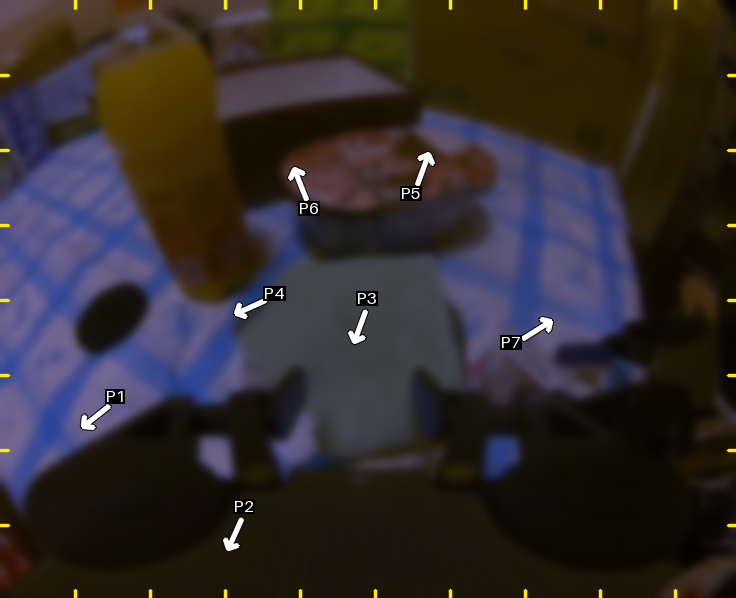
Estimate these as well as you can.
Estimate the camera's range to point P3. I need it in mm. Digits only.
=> 216
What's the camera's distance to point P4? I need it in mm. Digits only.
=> 293
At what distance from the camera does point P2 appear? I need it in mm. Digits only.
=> 39
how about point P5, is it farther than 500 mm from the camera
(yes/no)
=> No.
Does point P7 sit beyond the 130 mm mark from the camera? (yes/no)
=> Yes.
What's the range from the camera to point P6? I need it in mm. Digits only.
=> 283
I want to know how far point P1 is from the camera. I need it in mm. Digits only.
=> 207
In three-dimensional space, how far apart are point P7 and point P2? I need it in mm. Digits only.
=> 327
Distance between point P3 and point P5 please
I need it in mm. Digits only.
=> 203
